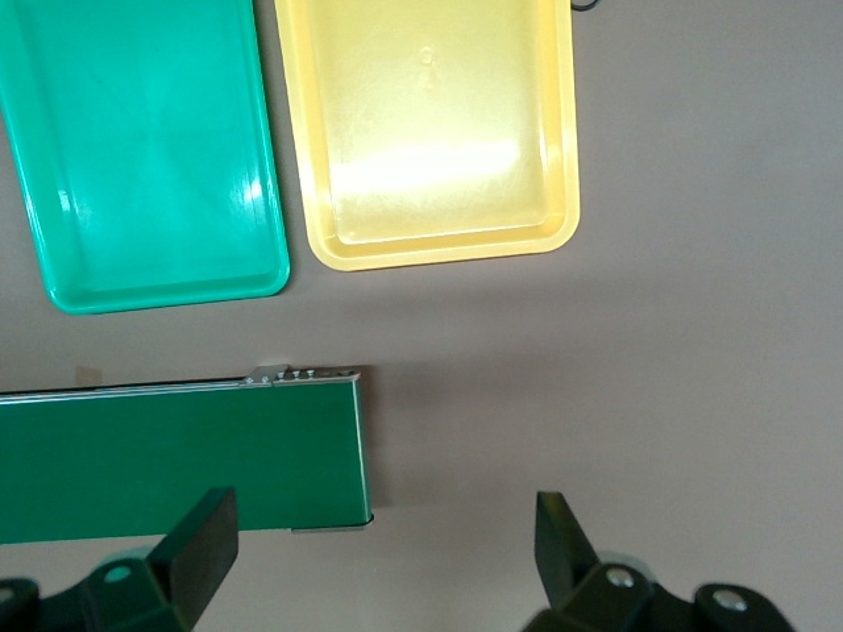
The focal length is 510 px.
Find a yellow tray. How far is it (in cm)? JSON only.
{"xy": [431, 105], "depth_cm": 49.9}
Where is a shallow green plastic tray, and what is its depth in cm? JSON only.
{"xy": [133, 104], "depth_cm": 50.3}
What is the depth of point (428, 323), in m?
0.54
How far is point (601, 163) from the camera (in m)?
0.51
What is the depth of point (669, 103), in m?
0.49
